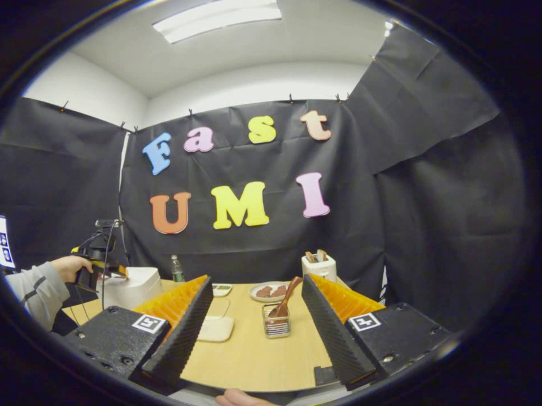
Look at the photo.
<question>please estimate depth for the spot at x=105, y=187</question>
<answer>around 0.995 meters</answer>
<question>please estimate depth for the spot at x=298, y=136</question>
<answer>around 1.255 meters</answer>
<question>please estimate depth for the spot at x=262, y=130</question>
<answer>around 1.295 meters</answer>
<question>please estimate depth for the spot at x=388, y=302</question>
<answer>around 0.872 meters</answer>
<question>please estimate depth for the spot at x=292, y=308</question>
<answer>around 0.592 meters</answer>
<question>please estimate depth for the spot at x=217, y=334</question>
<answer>around 0.395 meters</answer>
